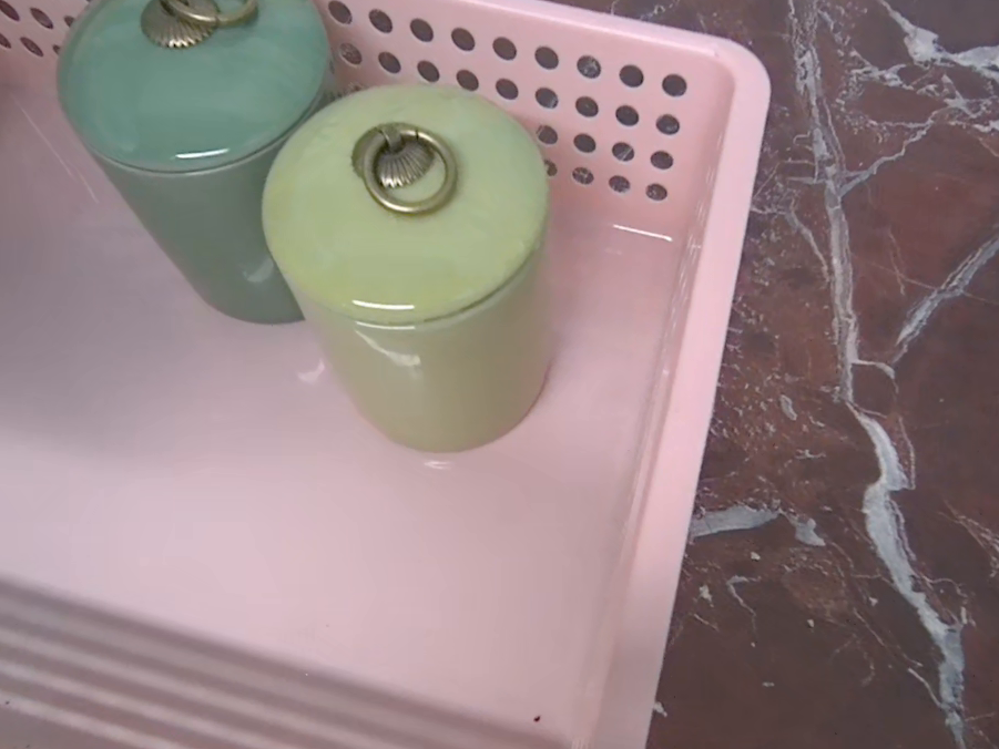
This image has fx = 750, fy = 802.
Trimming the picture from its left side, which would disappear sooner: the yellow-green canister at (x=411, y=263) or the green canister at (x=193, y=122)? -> the green canister
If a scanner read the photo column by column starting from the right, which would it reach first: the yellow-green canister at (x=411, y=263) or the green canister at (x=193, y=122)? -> the yellow-green canister
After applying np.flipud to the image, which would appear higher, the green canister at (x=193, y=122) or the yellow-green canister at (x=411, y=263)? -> the yellow-green canister
